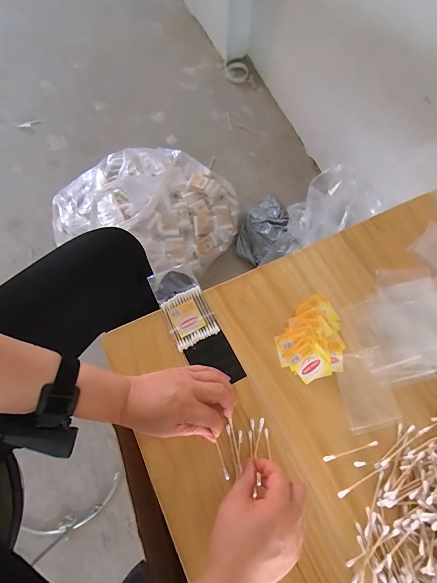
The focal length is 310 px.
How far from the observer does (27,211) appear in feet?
3.49

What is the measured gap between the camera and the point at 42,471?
82.4 centimetres

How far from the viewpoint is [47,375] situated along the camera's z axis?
1.033 ft

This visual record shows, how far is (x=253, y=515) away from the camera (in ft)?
0.97

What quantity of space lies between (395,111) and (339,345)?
101.8 cm

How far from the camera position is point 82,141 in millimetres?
1279

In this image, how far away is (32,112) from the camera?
3.987 ft

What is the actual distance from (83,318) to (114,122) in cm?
105.6

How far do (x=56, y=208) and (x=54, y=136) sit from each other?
41.3 cm

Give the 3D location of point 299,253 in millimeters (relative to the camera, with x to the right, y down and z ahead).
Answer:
(123, -57, 472)

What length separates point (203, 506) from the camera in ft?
1.21

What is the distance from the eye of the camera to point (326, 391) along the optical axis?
0.41 metres

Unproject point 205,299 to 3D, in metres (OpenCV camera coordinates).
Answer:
(-0.019, 0.012, 0.447)

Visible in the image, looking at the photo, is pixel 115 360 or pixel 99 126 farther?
pixel 99 126

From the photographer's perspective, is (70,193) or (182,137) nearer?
(70,193)

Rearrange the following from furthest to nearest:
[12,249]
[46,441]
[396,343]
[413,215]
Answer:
[12,249] > [413,215] > [396,343] > [46,441]

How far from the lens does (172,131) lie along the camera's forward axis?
117.0cm

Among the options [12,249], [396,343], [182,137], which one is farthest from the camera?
[182,137]

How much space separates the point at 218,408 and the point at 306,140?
3.789 ft

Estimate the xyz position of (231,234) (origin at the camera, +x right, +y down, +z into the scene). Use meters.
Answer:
(0.041, -0.184, 0.993)

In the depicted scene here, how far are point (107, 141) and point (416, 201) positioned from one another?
118.4cm

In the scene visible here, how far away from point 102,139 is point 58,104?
22.8 centimetres
